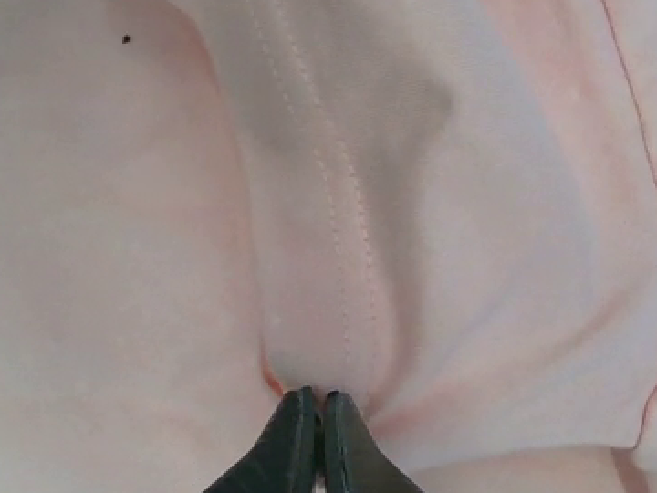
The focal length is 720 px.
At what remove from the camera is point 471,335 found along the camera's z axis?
0.186 meters

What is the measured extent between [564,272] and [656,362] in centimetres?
4.0

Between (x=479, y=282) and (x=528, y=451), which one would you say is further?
(x=528, y=451)

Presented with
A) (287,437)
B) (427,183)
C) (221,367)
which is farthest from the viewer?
(221,367)

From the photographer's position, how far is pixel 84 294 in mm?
204

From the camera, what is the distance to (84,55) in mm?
196

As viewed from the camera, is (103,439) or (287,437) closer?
(287,437)

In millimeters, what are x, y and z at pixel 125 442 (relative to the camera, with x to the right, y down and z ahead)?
(-61, 59, 210)

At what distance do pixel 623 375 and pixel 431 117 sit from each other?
90mm

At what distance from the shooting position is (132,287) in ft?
0.669

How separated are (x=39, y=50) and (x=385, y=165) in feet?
0.321

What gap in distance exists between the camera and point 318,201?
0.621 ft

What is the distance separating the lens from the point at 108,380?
8.16 inches

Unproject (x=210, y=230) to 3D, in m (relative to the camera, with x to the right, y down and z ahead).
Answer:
(-0.033, -0.004, 0.201)

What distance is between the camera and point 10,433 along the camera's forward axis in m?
0.210

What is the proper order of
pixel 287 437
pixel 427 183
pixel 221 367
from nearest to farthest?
pixel 287 437 < pixel 427 183 < pixel 221 367

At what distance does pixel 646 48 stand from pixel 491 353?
90 millimetres

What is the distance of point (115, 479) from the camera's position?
0.692 feet

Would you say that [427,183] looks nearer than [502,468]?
Yes

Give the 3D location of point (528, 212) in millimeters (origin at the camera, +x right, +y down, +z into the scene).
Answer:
(52, -9, 189)

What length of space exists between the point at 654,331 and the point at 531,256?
0.145 ft

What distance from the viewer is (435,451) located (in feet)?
0.631

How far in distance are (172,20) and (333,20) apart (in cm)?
4.4
